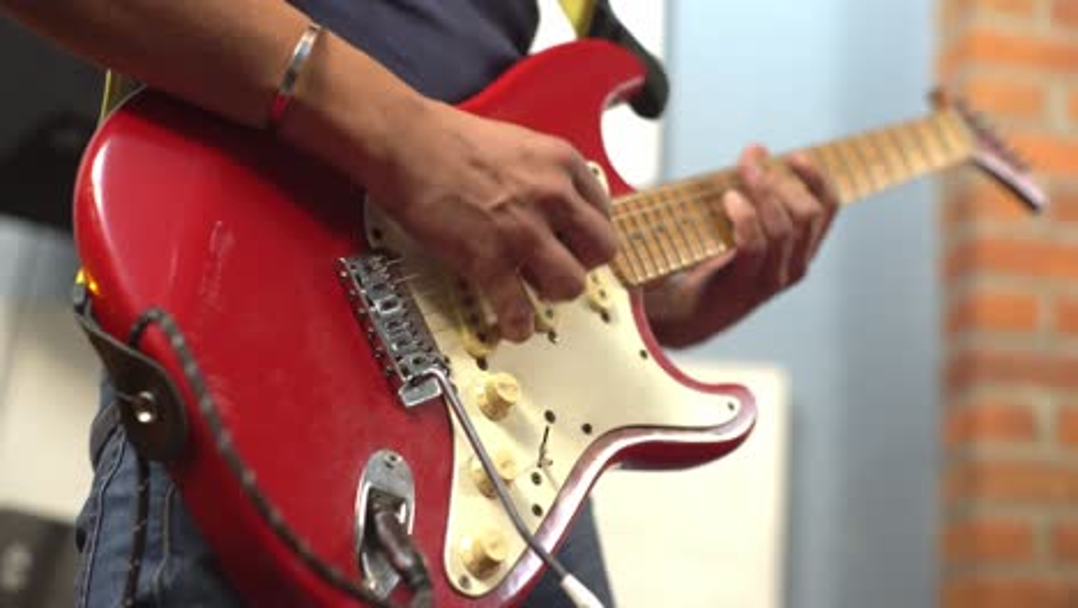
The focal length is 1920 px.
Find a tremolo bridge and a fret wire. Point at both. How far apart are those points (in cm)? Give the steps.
Tremolo bridge: pixel (395, 323), depth ≈ 98.0 cm
Fret wire: pixel (678, 229), depth ≈ 122.1 cm
Offset across the image ≈ 17.2 cm
Depth offset = 122.1 − 98.0 = 24.1 cm
Straight-line distance = √(offset across the image² + depth offset²) = √(17.2² + 24.1²) = 29.6 cm
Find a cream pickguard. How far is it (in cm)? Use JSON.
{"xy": [542, 408], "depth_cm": 104.0}
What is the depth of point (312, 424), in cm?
92.5
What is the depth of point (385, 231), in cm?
99.9
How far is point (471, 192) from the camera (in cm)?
98.2
